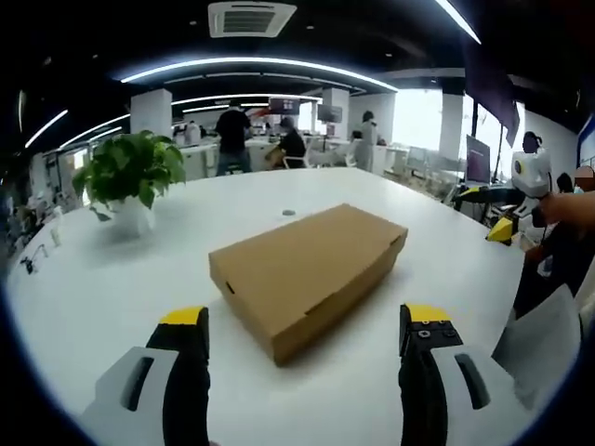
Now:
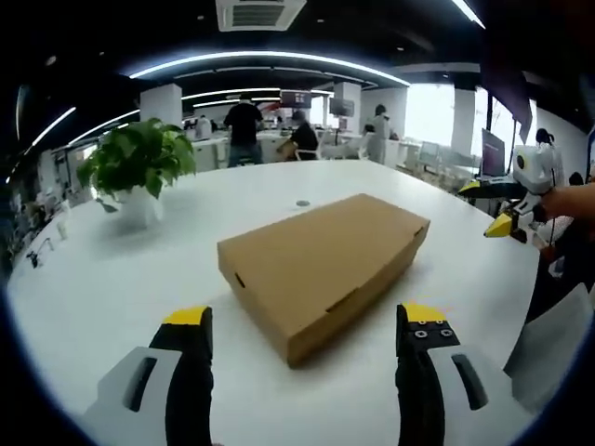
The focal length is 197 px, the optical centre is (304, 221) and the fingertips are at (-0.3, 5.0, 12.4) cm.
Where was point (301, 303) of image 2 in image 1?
[287, 307]
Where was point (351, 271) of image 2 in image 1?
[331, 277]
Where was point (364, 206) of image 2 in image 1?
[348, 216]
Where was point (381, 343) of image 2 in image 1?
[361, 346]
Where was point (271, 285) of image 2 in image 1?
[258, 292]
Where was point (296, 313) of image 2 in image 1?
[281, 317]
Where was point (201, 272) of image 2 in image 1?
[192, 281]
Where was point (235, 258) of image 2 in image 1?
[226, 268]
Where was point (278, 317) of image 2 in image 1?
[265, 320]
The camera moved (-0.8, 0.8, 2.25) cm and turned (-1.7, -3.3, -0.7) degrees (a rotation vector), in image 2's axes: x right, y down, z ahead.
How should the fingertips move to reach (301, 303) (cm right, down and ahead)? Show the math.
Same point in image 1: (287, 307)
Lens distortion: small
With the camera's turn undone = (287, 307) rotated by (1.7, 3.3, 0.7) degrees = (298, 300)
Shift in x = 298 − 301 = -3 px, too small to triangulate
Estimated depth ≈ 15.5 cm
Right of the camera ≈ -0.2 cm
Down from the camera ≈ 6.9 cm
From the fingertips = (right, down, depth) − fingertips = (-0.2, 6.9, 15.5) − (-0.3, 5.0, 12.4) = (0.1, 1.9, 3.1) cm
Between the fingers? no
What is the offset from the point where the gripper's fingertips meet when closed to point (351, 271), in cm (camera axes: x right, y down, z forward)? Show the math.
Same point in image 1: (331, 277)
Lens distortion: too large to triangulate
Estimated depth ≈ 19.1 cm
Right of the camera ≈ 4.8 cm
Down from the camera ≈ 5.1 cm
From the fingertips = (right, down, depth) − fingertips = (4.8, 5.1, 19.1) − (-0.3, 5.0, 12.4) = (5.1, 0.1, 6.7) cm
Between the fingers? no
